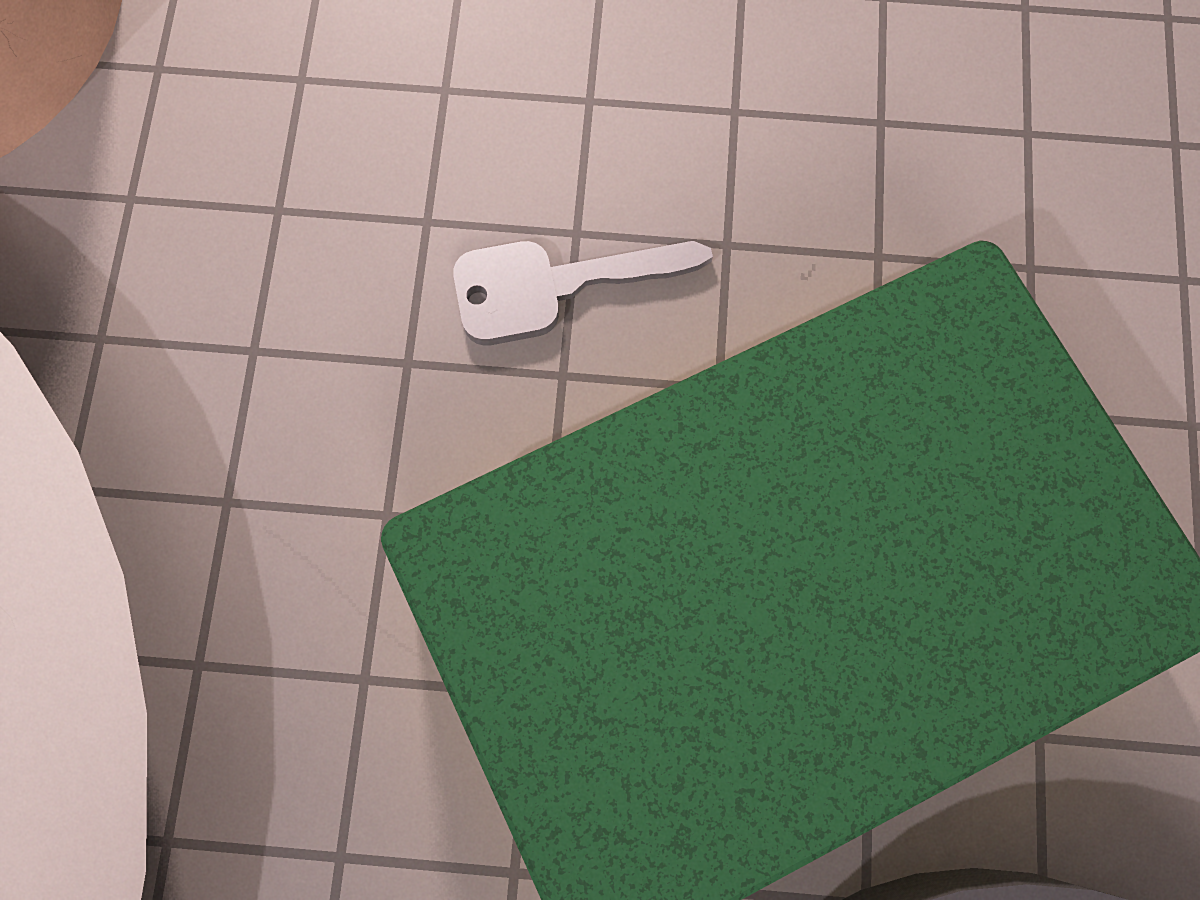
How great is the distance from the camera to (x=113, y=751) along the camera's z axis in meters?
0.17

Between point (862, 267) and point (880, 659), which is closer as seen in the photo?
point (880, 659)

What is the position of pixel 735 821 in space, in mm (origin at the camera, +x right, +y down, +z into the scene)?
(20, 54, 162)

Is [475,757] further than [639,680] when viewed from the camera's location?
Yes

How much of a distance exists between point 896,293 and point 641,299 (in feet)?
0.17

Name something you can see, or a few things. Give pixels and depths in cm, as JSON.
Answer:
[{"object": "key", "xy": [541, 286], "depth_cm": 21.1}]

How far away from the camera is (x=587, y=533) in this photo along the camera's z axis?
0.17m

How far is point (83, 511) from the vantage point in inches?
7.17

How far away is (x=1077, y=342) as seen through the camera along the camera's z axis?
0.21 metres

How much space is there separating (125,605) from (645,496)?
3.36 inches

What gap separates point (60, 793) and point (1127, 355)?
203 millimetres

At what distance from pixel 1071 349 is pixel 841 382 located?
0.06 meters

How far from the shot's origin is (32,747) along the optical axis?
0.583 ft

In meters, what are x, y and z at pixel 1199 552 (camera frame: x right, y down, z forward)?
(0.109, 0.019, 0.201)

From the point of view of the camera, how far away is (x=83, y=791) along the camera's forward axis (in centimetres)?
17.3

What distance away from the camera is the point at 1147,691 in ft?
0.64

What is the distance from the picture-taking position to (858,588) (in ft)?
0.56
